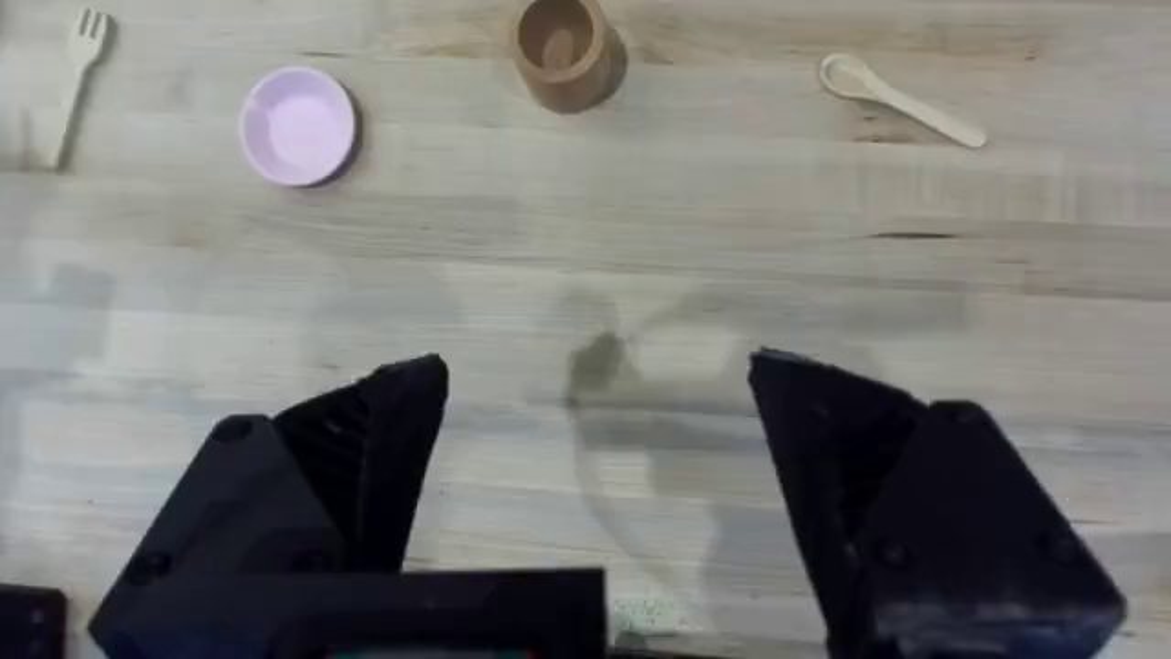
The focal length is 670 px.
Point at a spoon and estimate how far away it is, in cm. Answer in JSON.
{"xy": [901, 101], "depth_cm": 41.8}
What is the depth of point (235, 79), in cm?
45.7
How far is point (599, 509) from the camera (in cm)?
43.5
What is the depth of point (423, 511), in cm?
44.4
